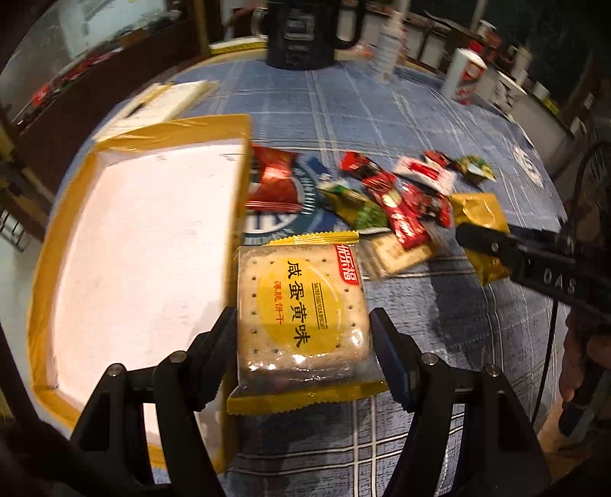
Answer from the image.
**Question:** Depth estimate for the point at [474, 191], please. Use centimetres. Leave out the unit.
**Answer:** 25.7

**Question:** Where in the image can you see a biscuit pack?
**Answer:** [302, 306]

